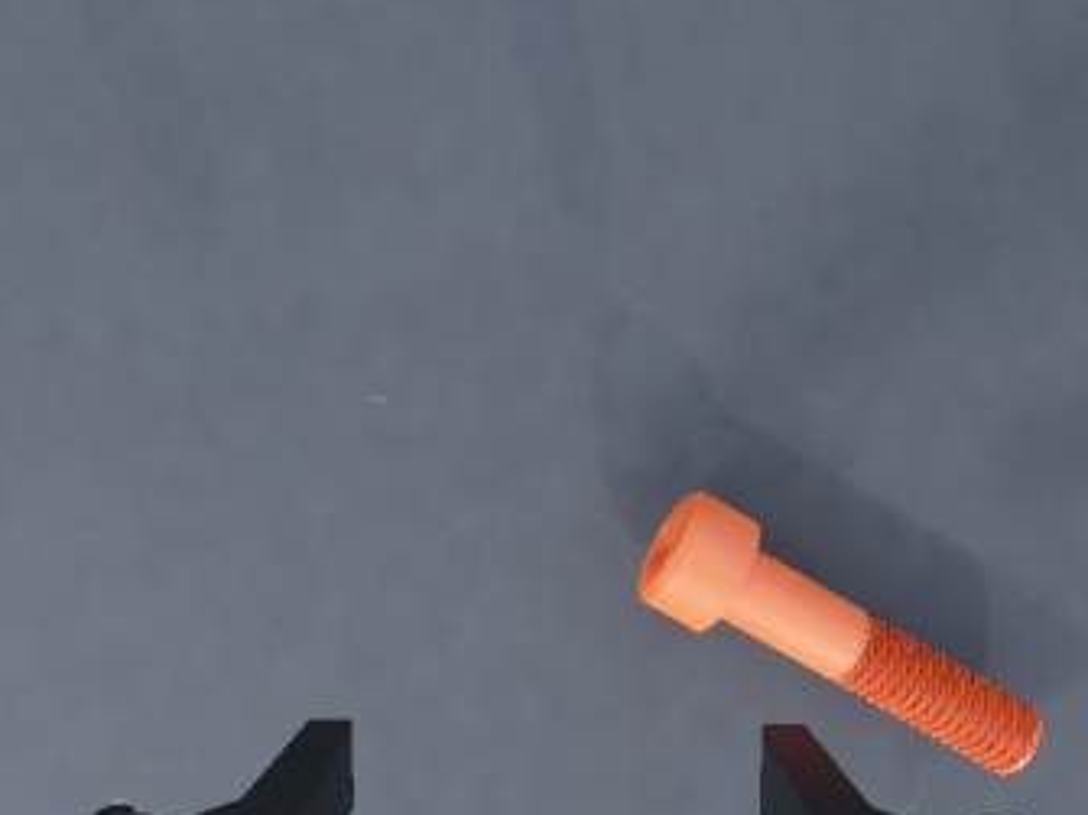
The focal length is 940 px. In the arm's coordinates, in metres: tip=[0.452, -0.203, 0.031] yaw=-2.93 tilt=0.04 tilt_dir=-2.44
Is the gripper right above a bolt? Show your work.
Bolt: at (826, 634)
Where the gripper would land: (550, 662)
Offset right in the image ≈ 0.053 m
Offset up in the image ≈ 0.012 m
Image right, in the arm's axes = (cos(yaw), sin(yaw)) = (cos(-2.93), sin(-2.93)) = (-0.978, -0.210)
Image up, in the arm's axes = (-sin(yaw), cos(yaw)) = (0.210, -0.978)
Move = offset right * image right + offset up * image up = 0.053 * (-0.978, -0.210) + 0.012 * (0.210, -0.978) = (-0.049, -0.023) m
Target = tip + move = (0.452, -0.203) + (-0.049, -0.023) = (0.403, -0.226) m
Length of the move = sqrt((-0.049)^2 + (-0.023)^2) = 0.054 m
Lined up (within 0.02 m)? 0.054 >= 0.02, so no
